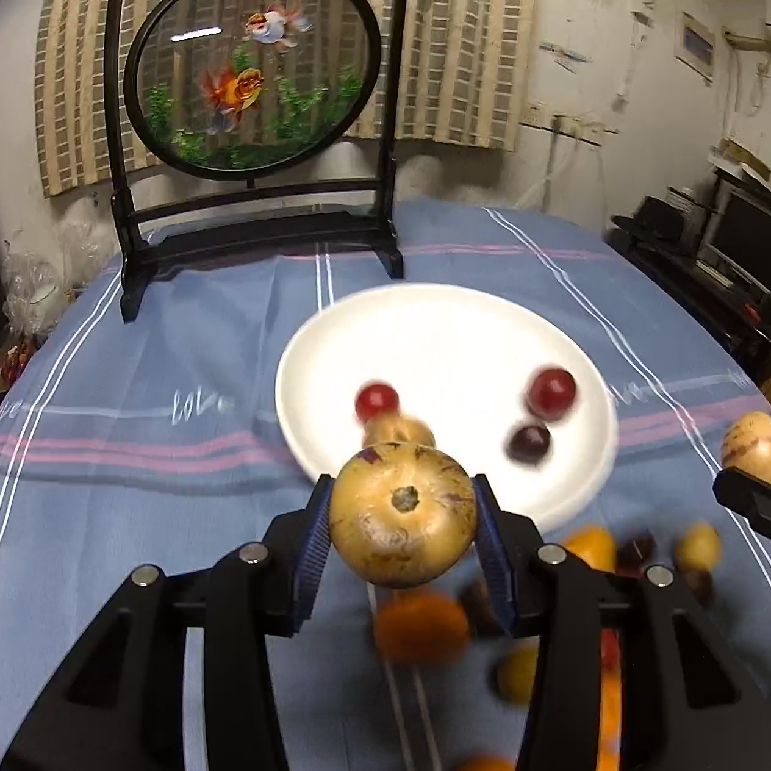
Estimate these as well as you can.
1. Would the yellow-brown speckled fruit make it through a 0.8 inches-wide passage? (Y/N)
N
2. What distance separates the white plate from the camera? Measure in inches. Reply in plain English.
Somewhere near 13.7 inches.
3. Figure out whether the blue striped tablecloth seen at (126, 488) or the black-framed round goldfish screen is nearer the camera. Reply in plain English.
Should be the blue striped tablecloth.
